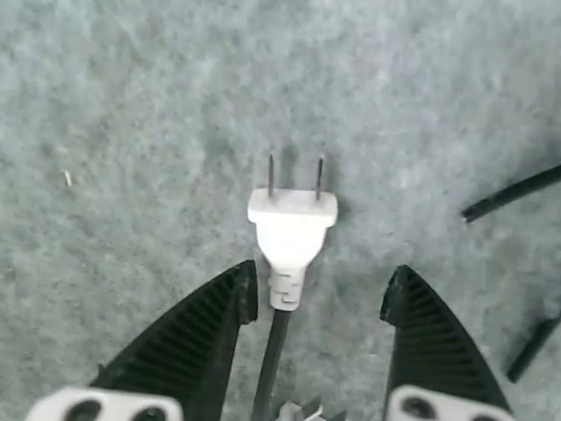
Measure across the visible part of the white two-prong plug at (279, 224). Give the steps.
True span ≈ 2.4 cm
Edge pixels: (248, 211), (322, 244)
Span in the image = √((322 - 248)² + (244 - 211)²) = 81 px
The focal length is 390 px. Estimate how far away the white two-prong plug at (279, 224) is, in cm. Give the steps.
Distance = focal length · true span / span in the image = 390 · 2.4 / 81 = 11.6 cm
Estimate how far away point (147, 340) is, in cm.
8.8
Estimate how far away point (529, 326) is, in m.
0.139
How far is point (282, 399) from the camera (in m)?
0.157
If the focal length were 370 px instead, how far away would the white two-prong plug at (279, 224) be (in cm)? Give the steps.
Distance = focal length · true span / span in the image = 370 · 2.4 / 81 = 11.0 cm
